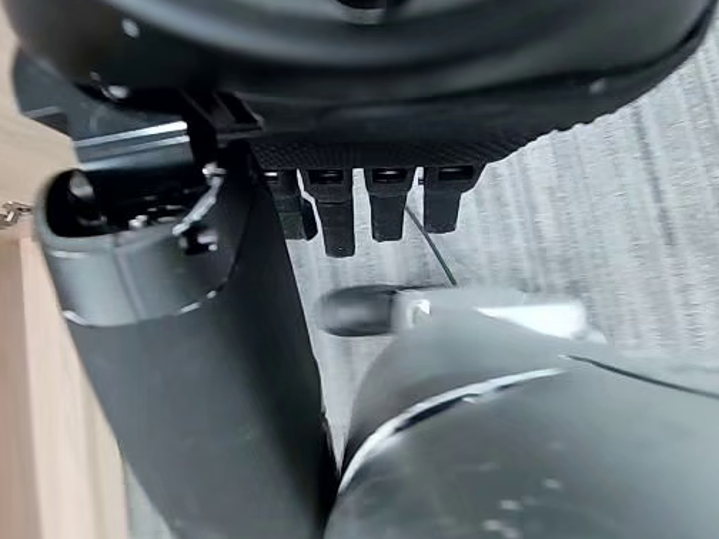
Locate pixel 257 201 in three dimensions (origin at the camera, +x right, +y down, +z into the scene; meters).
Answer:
(-0.015, -0.010, 0.061)

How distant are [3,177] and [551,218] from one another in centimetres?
65.9

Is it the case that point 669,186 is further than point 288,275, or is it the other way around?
point 669,186

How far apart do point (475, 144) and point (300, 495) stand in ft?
0.223

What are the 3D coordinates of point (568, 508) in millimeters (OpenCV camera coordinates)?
(32, 37, 68)

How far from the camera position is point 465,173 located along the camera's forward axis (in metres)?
0.108

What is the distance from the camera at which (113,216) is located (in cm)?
6.0

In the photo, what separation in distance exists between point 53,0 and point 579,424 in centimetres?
10.4

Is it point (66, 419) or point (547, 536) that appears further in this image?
point (66, 419)

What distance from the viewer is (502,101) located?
5.6cm

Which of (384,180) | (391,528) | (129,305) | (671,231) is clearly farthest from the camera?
(671,231)

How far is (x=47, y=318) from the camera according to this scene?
0.619 metres

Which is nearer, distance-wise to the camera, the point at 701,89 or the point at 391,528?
the point at 391,528

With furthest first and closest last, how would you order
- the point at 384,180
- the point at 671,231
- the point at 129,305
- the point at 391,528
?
the point at 671,231 → the point at 384,180 → the point at 391,528 → the point at 129,305

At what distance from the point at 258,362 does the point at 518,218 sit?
1.904 feet

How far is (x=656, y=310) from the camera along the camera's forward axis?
0.555 metres

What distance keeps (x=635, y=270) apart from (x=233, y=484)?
0.616 m

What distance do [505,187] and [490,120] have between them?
0.575 m

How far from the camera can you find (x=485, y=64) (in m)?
0.050

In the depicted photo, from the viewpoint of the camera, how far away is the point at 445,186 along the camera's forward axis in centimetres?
11.6

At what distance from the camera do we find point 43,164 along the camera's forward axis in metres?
0.460

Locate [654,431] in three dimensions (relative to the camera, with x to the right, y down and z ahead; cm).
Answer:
(5.7, 3.1, 8.6)

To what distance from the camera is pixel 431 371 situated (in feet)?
0.410
